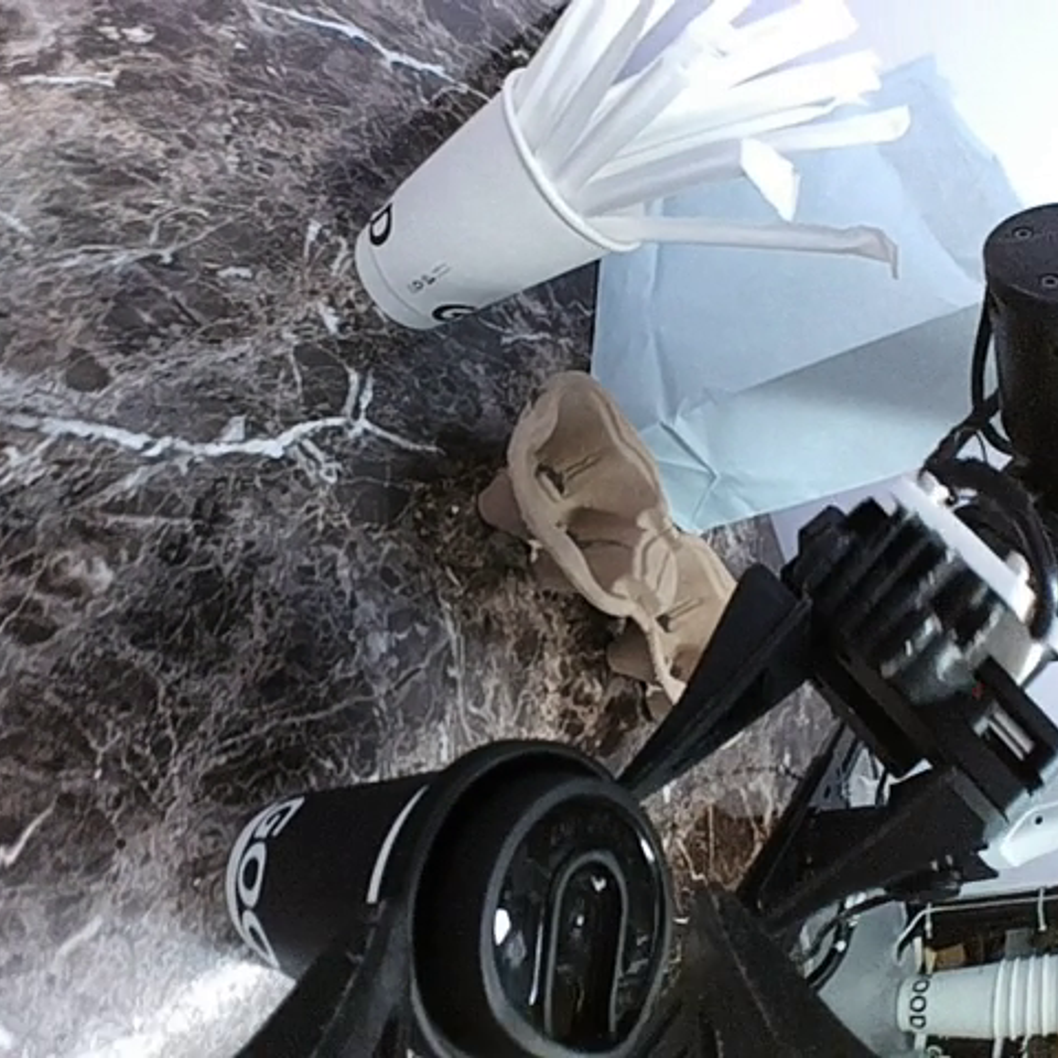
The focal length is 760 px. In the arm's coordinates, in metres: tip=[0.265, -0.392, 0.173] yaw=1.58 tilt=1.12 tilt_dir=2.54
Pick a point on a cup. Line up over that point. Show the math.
Cup: at (477, 225)
Spot straight below the gripper: (135, 860)
Offset right in the picture ≈ 0.062 m
Offset up in the picture ≈ 0.232 m
Picture right, in the arm's axes = (cos(yaw), sin(yaw)) = (cos(1.58), sin(1.58)) = (-0.009, 1.000)
Picture up, in the arm's axes = (-sin(yaw), cos(yaw)) = (-1.000, -0.009)
Move = offset right × picture right + offset up × picture up = 0.062 × (-0.009, 1.000) + 0.232 × (-1.000, -0.009) = (-0.233, 0.060) m
Target = tip + move = (0.265, -0.392) + (-0.233, 0.060) = (0.032, -0.332) m
Distance to move = √((-0.233)² + 0.060²) = 0.241 m
Lined up before the move (within 0.02 m)? 0.241 ≥ 0.02, so no
